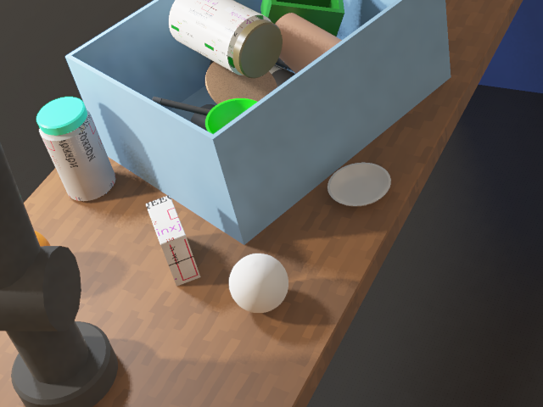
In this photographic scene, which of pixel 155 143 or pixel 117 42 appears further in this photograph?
pixel 117 42

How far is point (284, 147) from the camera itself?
3.688ft

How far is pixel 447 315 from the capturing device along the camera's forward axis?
7.238 ft

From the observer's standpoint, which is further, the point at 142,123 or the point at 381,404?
the point at 381,404

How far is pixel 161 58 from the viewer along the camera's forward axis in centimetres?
132.4

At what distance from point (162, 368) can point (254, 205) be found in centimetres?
22.7

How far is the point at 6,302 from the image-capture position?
0.90 metres

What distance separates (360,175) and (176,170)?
0.761 ft

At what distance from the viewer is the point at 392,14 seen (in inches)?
45.79

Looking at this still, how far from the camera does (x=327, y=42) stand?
3.963 ft

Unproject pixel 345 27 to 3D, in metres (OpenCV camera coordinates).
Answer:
(0.112, -0.266, 1.415)

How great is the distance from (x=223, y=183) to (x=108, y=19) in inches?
101.12

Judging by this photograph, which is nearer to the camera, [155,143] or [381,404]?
[155,143]

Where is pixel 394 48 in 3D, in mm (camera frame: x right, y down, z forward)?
(157, -198, 1195)

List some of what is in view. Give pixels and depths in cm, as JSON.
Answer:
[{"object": "box", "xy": [173, 240], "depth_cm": 107.1}]

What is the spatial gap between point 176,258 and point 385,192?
26.9cm

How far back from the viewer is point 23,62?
339.5 cm

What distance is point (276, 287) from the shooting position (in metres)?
1.02
